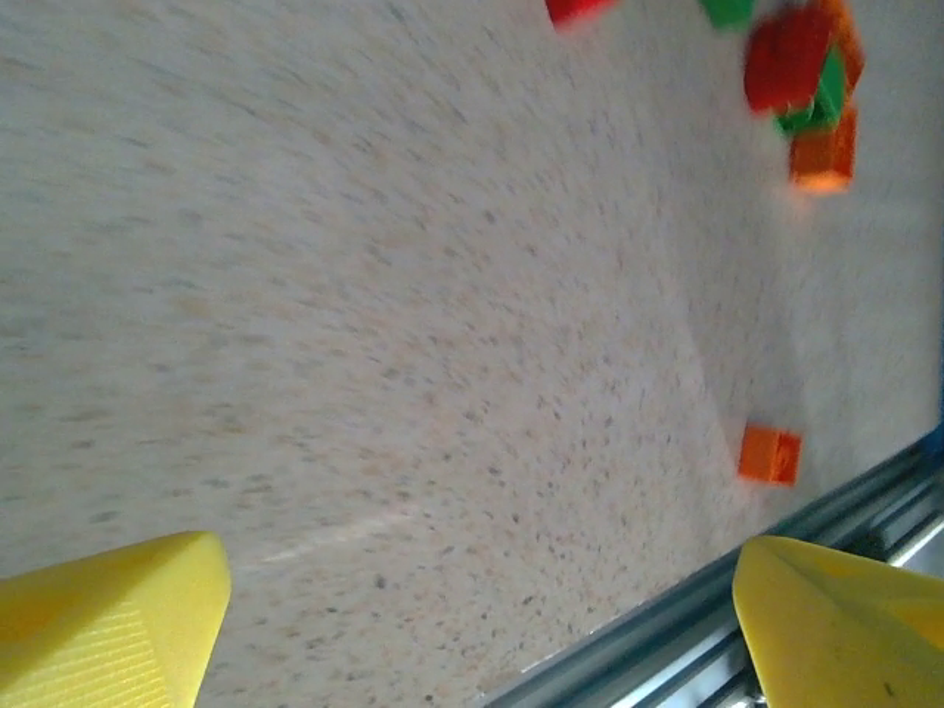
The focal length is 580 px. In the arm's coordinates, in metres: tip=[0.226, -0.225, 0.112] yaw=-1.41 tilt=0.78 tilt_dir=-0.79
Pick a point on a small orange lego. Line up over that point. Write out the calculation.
Small orange lego: at (772, 450)
Going straight down, the gripper lands at: (273, 453)
Error right in the image ≈ 0.273 m
Error up in the image ≈ -0.033 m
Image right, in the arm's axes = (cos(yaw), sin(yaw)) = (cos(-1.41), sin(-1.41)) = (0.160, -0.987)
Image up, in the arm's axes = (-sin(yaw), cos(yaw)) = (0.987, 0.160)
Move = error right × image right + error up × image up = 0.273 × (0.160, -0.987) + (-0.033) × (0.987, 0.160) = (0.011, -0.275) m
Goal = tip + move = (0.226, -0.225) + (0.011, -0.275) = (0.237, -0.500) m
Distance to move = √(0.011² + (-0.275)²) = 0.275 m
Lined up already (within 0.02 m)? 0.275 ≥ 0.02, so no
